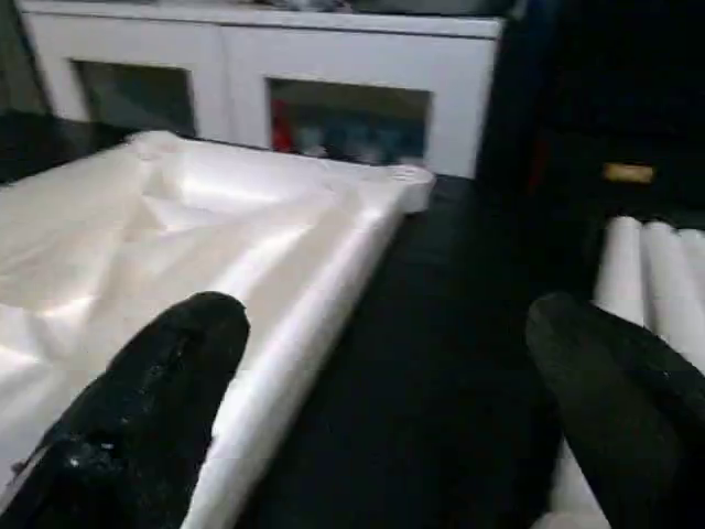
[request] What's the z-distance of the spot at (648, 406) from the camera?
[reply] 6.3cm, roughly.
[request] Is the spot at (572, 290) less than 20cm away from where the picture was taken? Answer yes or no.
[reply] no
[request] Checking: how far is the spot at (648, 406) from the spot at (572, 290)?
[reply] approx 36.7cm
